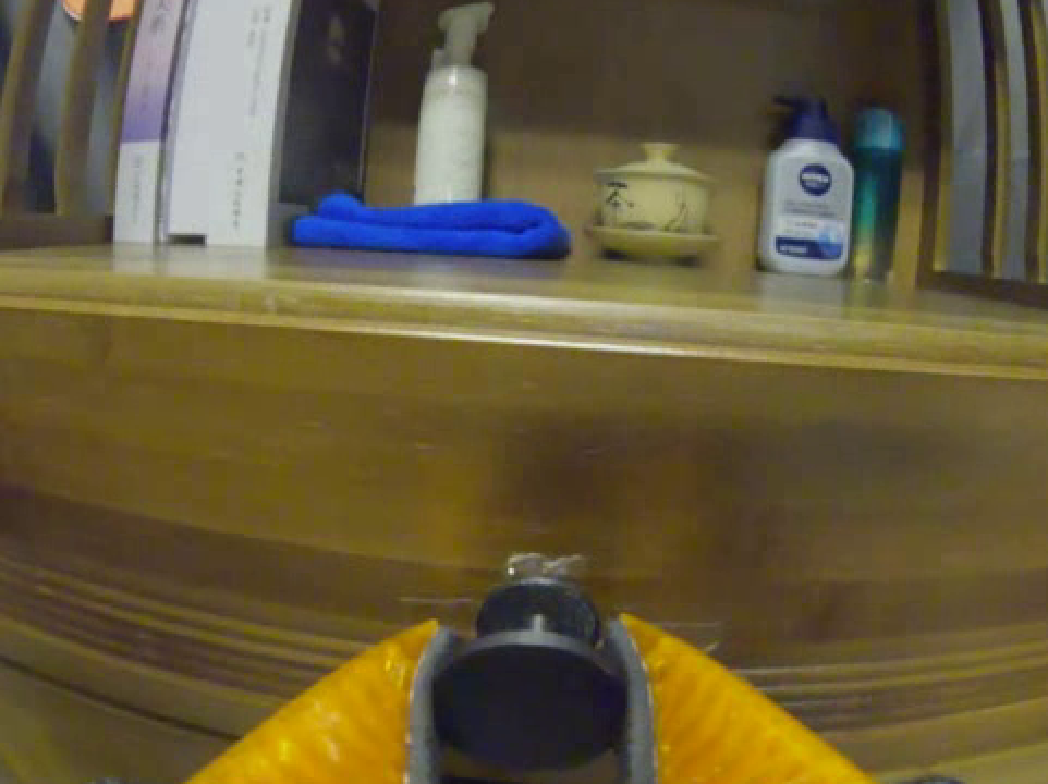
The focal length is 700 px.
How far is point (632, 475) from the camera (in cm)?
14.5
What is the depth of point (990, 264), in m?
0.375
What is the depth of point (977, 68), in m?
0.375
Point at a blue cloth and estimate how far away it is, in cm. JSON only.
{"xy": [508, 229], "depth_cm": 34.7}
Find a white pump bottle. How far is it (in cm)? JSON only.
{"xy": [449, 116], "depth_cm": 42.3}
